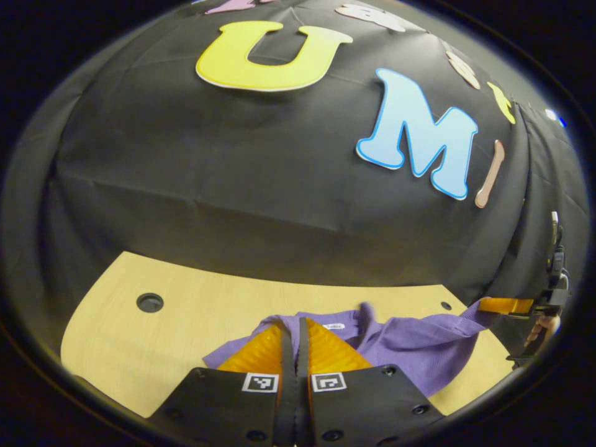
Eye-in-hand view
(1) If I'm looking through this camera, how far away is point (228, 308)?
Solution: roughly 0.367 m
(2) is point (379, 150) closer than 0.2 m to the camera
Solution: no
(3) Please report the distance between the lens and point (410, 142).
Solution: roughly 0.392 m
(4) Can you tell how far point (361, 202) is from the camera?
Solution: roughly 0.442 m
(5) Determine the distance from point (361, 202) to point (228, 308).
Solution: roughly 0.400 m
(6) What's the z-distance of point (421, 136) from the camera?
Solution: roughly 0.386 m
(7) Point (210, 109): less than 0.5 m from camera?
Solution: yes
(8) How far away from the viewer does point (162, 117) sit?
Solution: roughly 0.319 m
